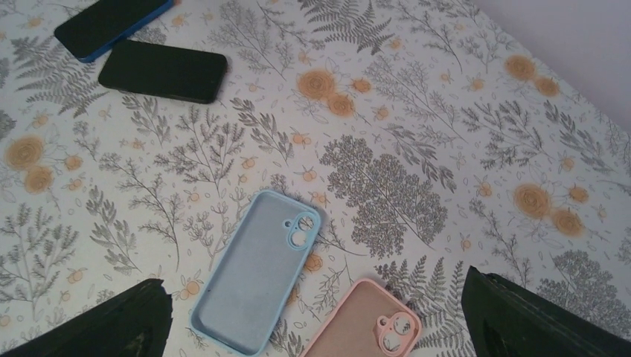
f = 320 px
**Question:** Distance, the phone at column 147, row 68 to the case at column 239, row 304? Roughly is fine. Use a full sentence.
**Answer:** Going straight from the phone at column 147, row 68 to the case at column 239, row 304 covers 30 cm.

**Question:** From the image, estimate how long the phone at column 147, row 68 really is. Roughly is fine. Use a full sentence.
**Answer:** At its longest, the phone at column 147, row 68 measures roughly 15 cm.

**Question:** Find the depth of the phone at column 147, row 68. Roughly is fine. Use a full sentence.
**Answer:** The camera's distance to the phone at column 147, row 68 comes out to 39 cm.

